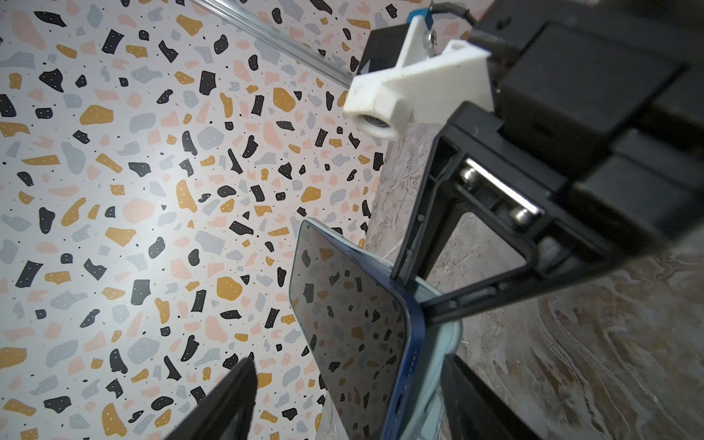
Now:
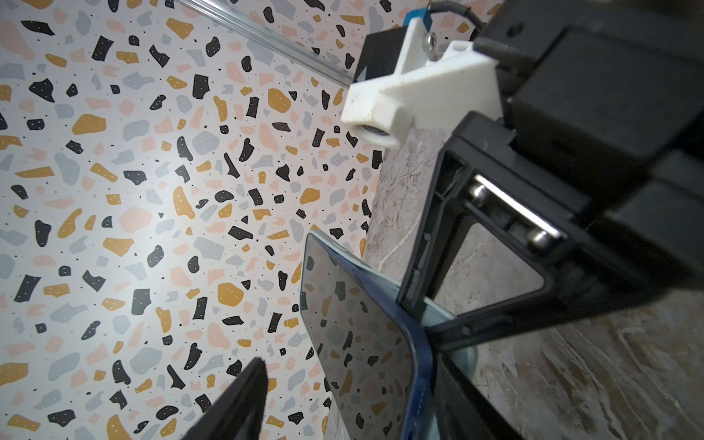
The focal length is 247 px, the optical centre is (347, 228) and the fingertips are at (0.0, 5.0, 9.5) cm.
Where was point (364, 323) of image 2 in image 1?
[357, 303]
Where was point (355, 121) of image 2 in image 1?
[357, 111]
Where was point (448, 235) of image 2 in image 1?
[440, 219]
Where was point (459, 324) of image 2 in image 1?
[447, 298]
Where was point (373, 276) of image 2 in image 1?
[369, 258]
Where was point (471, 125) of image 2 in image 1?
[464, 113]
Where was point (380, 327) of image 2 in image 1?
[374, 304]
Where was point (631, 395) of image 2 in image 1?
[614, 390]
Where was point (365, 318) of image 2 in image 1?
[358, 298]
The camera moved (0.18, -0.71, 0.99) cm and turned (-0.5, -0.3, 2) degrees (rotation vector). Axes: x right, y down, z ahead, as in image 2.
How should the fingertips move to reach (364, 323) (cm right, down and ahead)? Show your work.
Same point in image 1: (357, 303)
Lens distortion: small
Corrected for the turn = (357, 303) rotated by (0.5, 0.3, -2) degrees = (361, 300)
Disparity in y = 300 - 323 = -23 px
Pixels from centre = 300 - 228 = 72 px
Depth = (focal length * move down - pixels from centre * move ahead) / disparity = (247 * (-0.71) - 72 * 0.99) / (-23) = (-175.37 - 71.28) / (-23) = -246.65 / (-23) = 10.7 cm
Right of the camera ≈ 0.7 cm
Down from the camera ≈ 3.8 cm
From the fingertips = (right, down, depth) - fingertips = (0.7, 3.8, 10.7) - (0.0, 5.0, 9.5) = (0.7, -1.2, 1.2) cm
Between the fingers? no
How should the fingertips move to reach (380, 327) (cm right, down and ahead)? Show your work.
Same point in image 1: (374, 304)
Lens distortion: small
Corrected for the turn = (374, 304) rotated by (0.5, 0.3, -2) degrees = (378, 301)
Disparity in y = 301 - 327 = -26 px
Pixels from centre = 301 - 228 = 73 px
Depth = (focal length * move down - pixels from centre * move ahead) / disparity = (247 * (-0.71) - 73 * 0.99) / (-26) = (-175.37 - 72.27) / (-26) = -247.64 / (-26) = 9.5 cm
Right of the camera ≈ 1.2 cm
Down from the camera ≈ 3.5 cm
From the fingertips = (right, down, depth) - fingertips = (1.2, 3.5, 9.5) - (0.0, 5.0, 9.5) = (1.2, -1.5, 0.0) cm
Between the fingers? maybe
